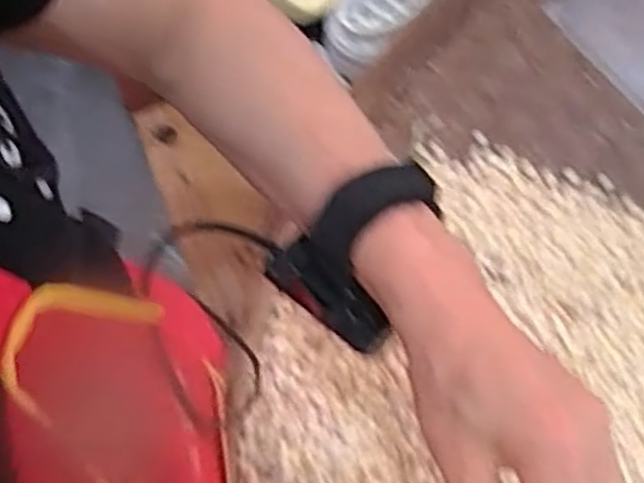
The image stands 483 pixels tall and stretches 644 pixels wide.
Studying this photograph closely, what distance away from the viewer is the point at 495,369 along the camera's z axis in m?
0.268

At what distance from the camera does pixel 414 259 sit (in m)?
0.294

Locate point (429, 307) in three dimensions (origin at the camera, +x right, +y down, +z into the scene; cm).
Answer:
(4.3, 2.6, 28.4)

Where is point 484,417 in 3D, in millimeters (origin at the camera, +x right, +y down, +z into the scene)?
(59, 63, 257)

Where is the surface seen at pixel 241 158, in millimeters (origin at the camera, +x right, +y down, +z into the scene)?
(-36, -39, 345)

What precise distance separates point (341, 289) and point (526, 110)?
1.405ft

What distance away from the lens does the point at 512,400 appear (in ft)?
0.849

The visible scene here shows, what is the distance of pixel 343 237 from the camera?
318mm

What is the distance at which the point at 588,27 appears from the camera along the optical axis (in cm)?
69.6

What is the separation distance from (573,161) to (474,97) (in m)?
0.114

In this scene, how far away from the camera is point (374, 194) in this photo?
30.4cm

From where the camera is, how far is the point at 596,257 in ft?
2.009

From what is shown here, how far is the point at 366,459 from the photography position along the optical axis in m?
0.586

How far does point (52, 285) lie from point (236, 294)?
19.23 inches

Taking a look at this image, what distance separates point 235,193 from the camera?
72.8cm

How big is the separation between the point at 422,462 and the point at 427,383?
0.329 meters
